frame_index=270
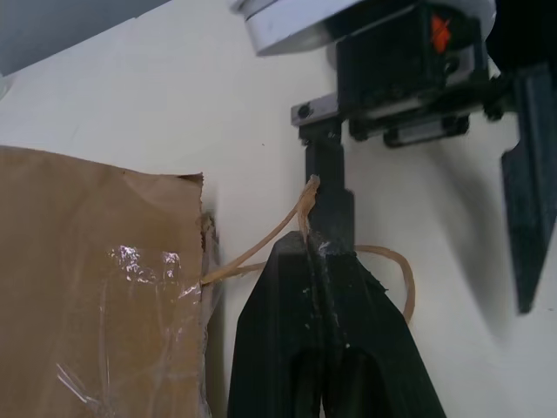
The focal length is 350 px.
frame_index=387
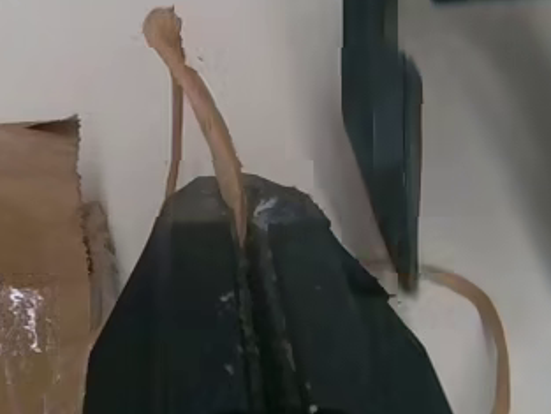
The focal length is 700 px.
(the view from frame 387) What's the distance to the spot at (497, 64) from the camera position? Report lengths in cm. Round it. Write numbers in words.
twenty-two centimetres
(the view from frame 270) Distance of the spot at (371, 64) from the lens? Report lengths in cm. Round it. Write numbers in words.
ten centimetres
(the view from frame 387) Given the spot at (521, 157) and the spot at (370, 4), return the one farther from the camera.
the spot at (521, 157)
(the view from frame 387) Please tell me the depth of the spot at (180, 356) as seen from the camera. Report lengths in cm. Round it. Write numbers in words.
six centimetres
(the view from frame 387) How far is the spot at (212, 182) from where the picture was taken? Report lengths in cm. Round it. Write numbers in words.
nine centimetres
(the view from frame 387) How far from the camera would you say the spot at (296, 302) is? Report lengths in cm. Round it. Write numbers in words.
seven centimetres
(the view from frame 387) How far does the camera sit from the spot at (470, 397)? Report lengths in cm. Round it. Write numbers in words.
eighteen centimetres
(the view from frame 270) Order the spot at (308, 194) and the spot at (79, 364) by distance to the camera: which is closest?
the spot at (308, 194)
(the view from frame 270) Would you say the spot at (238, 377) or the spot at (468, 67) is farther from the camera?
the spot at (468, 67)
